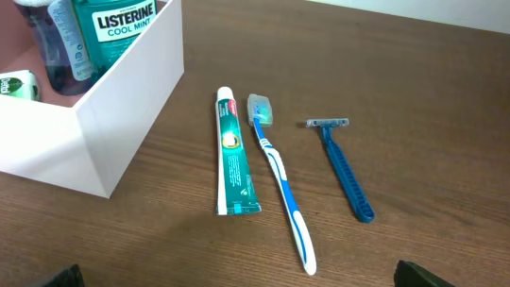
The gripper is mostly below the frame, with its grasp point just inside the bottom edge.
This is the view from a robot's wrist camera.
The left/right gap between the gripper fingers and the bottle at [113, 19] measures 98 mm to the left.
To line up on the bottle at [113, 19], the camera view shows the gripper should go up.
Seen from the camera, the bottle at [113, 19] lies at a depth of 250 mm.
